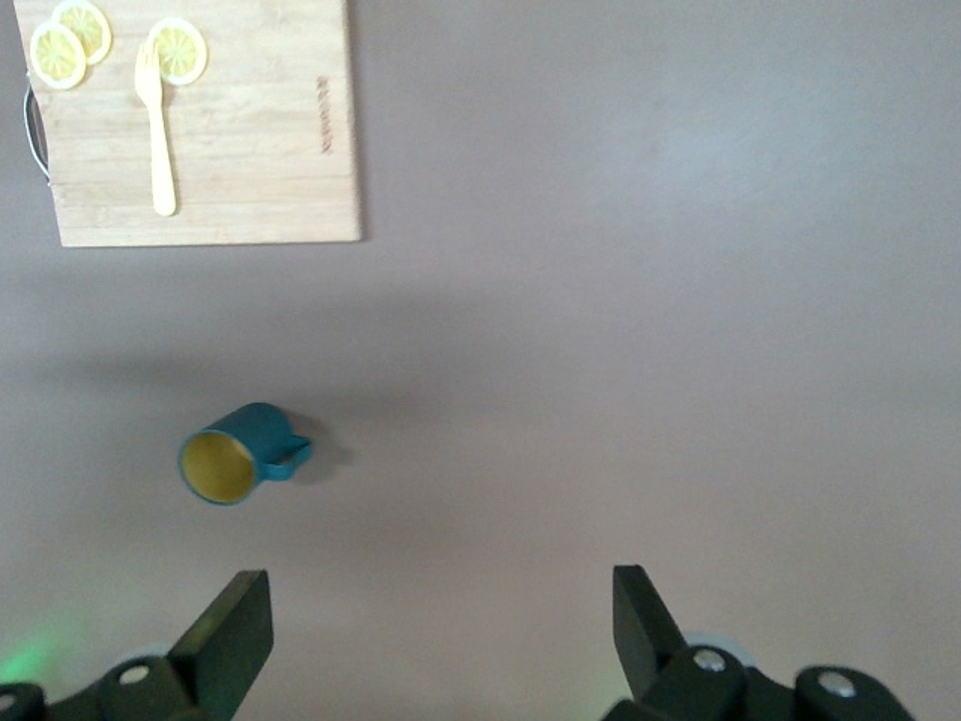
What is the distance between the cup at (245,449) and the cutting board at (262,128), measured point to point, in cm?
31.8
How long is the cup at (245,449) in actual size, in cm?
11.8
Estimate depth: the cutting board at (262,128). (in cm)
57.5
